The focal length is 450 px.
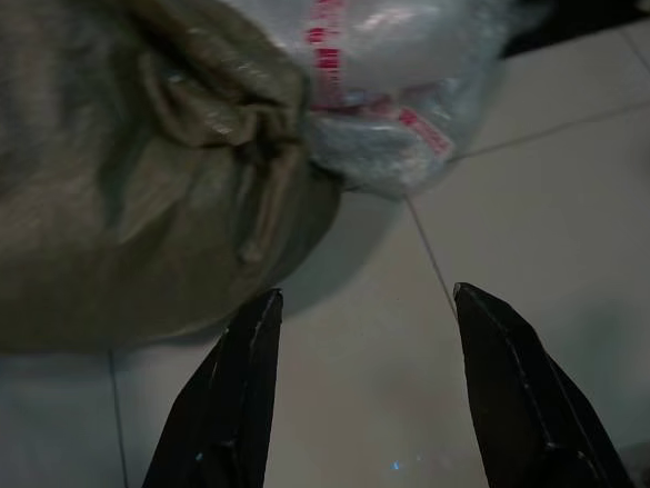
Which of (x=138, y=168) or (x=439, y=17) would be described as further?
(x=439, y=17)

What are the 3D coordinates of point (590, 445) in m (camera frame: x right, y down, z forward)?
(0.040, 0.031, 0.068)

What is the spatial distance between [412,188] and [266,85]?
1.120 feet

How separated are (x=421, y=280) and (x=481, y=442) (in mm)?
581

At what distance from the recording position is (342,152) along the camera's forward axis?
677 mm

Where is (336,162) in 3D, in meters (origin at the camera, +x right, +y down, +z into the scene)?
(0.017, -0.121, 0.681)

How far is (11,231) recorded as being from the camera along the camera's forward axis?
389 mm

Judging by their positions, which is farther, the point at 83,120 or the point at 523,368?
the point at 83,120

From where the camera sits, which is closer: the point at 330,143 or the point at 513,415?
the point at 513,415

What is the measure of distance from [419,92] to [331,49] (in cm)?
17.3

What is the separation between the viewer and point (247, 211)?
0.487 meters

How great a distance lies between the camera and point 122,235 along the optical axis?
41.7cm

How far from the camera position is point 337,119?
65.2 cm

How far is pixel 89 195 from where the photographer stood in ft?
1.321

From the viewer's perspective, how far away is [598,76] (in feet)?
2.756

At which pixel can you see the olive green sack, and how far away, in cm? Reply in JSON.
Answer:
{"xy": [106, 158], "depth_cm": 41.1}

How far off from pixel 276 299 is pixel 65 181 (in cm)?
36.5

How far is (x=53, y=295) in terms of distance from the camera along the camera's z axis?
1.401 ft
